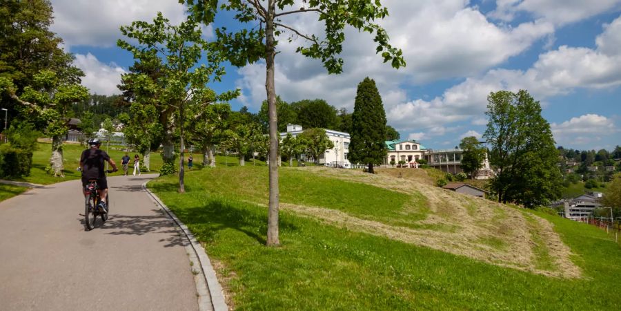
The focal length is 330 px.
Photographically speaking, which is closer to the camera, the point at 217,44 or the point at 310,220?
the point at 217,44

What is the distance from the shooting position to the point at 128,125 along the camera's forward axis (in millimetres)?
46594

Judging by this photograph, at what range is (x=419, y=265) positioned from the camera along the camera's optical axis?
395 inches

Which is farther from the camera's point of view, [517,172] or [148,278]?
[517,172]

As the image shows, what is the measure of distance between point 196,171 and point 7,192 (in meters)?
16.8

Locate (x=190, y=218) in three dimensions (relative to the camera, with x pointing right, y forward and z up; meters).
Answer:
(-4.20, 11.75, -2.19)

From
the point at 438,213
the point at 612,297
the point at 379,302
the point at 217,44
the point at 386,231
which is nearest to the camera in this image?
the point at 379,302

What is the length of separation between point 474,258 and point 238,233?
10409 mm

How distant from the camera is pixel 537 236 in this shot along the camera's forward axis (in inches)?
940

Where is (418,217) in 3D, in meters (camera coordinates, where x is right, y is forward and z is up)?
(7.57, 23.47, -4.33)

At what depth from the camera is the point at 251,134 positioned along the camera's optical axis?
212ft

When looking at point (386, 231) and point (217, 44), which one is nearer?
point (217, 44)

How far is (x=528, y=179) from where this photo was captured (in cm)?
4297

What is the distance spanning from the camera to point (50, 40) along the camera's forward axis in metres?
38.0

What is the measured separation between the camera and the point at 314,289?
5781 mm

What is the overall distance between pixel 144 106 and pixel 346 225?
2382 centimetres

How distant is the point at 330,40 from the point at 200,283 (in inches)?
272

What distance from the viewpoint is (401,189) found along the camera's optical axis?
31891mm

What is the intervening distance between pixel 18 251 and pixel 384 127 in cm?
5809

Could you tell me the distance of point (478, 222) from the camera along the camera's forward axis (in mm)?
24516

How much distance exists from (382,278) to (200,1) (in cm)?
751

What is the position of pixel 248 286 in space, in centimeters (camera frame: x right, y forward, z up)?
(-107, 579, -226)

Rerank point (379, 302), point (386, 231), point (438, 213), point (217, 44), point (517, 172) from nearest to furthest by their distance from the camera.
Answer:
point (379, 302) → point (217, 44) → point (386, 231) → point (438, 213) → point (517, 172)
